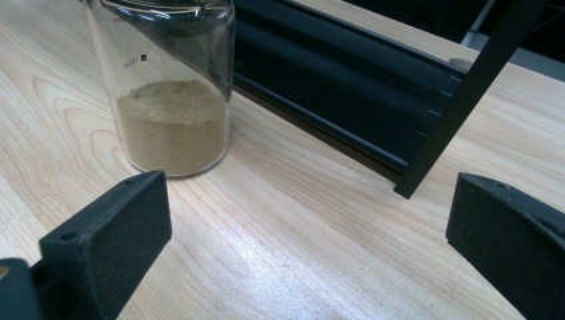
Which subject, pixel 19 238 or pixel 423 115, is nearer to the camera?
pixel 19 238

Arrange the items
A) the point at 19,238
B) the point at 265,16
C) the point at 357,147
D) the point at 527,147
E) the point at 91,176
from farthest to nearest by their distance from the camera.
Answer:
the point at 265,16 > the point at 527,147 > the point at 357,147 > the point at 91,176 > the point at 19,238

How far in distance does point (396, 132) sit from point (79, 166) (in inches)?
7.41

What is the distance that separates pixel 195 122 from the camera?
14.0 centimetres

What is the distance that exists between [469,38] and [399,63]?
43.19 inches

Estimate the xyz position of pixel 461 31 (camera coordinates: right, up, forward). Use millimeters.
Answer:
(716, 512, 1146)

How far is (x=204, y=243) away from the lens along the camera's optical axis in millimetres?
132

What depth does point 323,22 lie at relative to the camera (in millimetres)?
297

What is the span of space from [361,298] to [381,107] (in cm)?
13.4

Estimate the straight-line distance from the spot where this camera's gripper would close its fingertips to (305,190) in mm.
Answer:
54

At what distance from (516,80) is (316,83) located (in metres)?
0.264

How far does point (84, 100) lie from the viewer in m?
0.190

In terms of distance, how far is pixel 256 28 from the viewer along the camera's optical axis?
27.5cm

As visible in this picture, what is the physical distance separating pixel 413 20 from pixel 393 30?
1.130 m

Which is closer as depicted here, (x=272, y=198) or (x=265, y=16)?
(x=272, y=198)

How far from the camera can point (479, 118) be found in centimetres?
25.6

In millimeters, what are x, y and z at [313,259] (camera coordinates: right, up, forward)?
(15, -46, 135)

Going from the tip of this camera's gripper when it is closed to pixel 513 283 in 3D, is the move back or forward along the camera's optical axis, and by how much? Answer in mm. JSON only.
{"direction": "back", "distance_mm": 42}

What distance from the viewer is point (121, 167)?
0.156 meters

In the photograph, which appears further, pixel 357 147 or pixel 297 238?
pixel 357 147

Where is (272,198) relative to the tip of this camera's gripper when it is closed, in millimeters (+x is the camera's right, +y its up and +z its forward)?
(-14, -14, 45)

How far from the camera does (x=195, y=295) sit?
0.116m

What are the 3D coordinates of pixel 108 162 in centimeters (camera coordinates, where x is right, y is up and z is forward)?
(-9.4, -0.1, 15.7)

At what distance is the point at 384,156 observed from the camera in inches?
7.00

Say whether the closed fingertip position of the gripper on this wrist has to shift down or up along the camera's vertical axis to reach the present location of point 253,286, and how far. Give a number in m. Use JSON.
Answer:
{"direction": "down", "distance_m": 0.047}

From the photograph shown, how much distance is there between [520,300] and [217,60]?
0.431ft

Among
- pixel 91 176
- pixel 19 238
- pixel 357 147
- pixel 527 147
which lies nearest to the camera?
pixel 19 238
